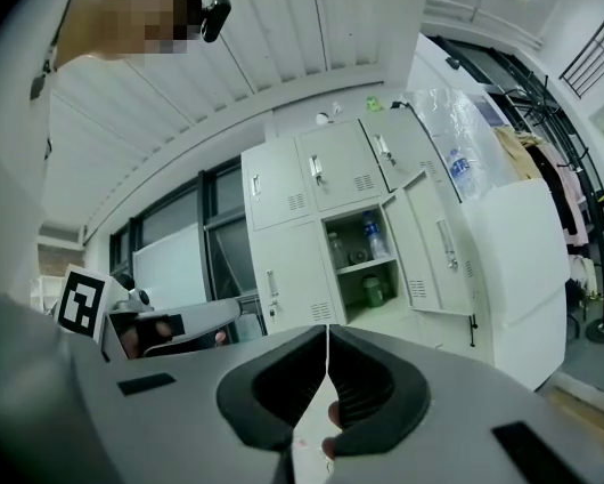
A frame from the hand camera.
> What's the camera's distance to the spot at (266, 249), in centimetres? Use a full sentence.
The camera sees the spot at (266, 249) at a depth of 71.2 centimetres.
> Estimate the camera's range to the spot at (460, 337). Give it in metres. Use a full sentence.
The spot at (460, 337) is at a depth of 0.442 metres.
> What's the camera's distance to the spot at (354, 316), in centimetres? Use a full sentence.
The estimated depth of the spot at (354, 316) from the camera is 66.8 centimetres.
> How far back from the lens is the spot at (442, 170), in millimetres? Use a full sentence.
The depth of the spot at (442, 170) is 554 millimetres.
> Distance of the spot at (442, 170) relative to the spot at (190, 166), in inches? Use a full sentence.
In the real scene, the spot at (190, 166) and the spot at (442, 170) are separated by 88.9 inches, point to point.
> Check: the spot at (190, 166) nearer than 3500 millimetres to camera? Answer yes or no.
Yes.
